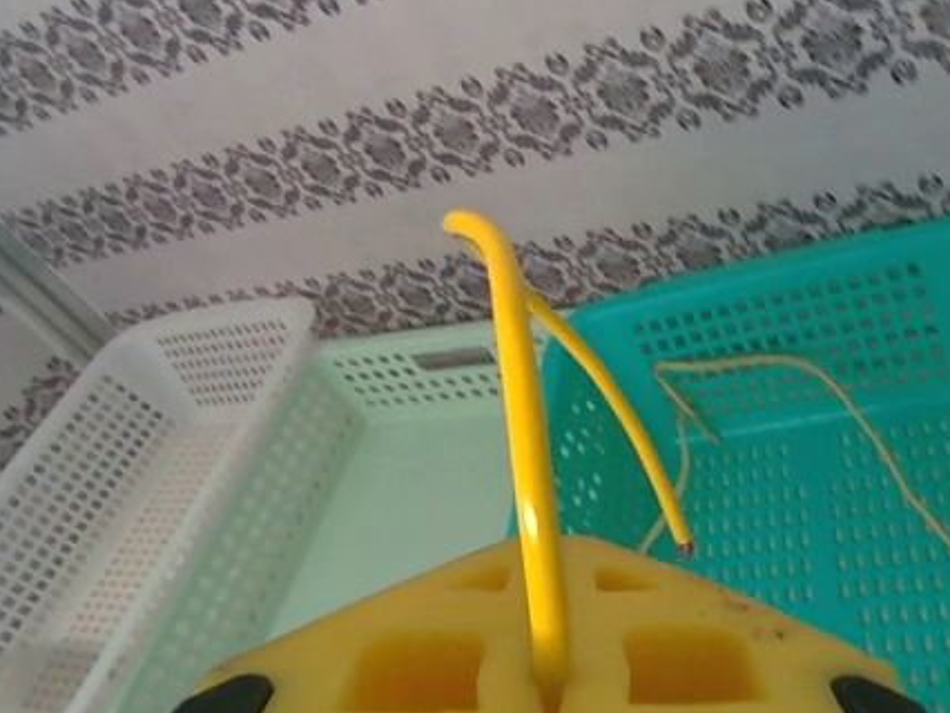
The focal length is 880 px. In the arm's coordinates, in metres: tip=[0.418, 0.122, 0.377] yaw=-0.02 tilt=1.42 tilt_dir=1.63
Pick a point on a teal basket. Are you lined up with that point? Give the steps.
Teal basket: at (931, 319)
Spot straight below the gripper: below the picture
Offset right in the picture ≈ 0.088 m
Offset up in the picture ≈ 0.309 m
Picture right, in the arm's axes = (cos(yaw), sin(yaw)) = (cos(-0.02), sin(-0.02)) = (1.000, -0.020)
Picture up, in the arm's axes = (-sin(yaw), cos(yaw)) = (0.020, 1.000)
Move = offset right * picture right + offset up * picture up = 0.088 * (1.000, -0.020) + 0.309 * (0.020, 1.000) = (0.094, 0.307) m
Goal = tip + move = (0.418, 0.122) + (0.094, 0.307) = (0.512, 0.429) m
Length of the move = sqrt(0.094^2 + 0.307^2) = 0.321 m
Lined up (within 0.02 m)? 0.321 >= 0.02, so no
